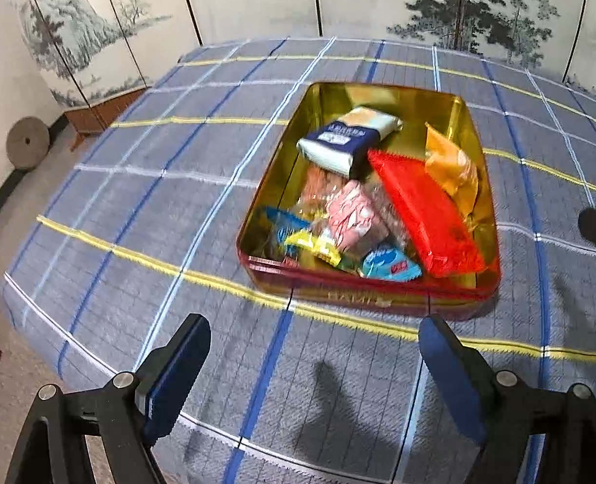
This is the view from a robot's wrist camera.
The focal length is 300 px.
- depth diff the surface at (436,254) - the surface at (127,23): -790 mm
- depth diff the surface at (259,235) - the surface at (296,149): -62 mm
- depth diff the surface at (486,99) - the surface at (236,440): 173 mm
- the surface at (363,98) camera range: 310 mm
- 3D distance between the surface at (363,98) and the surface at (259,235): 209 mm
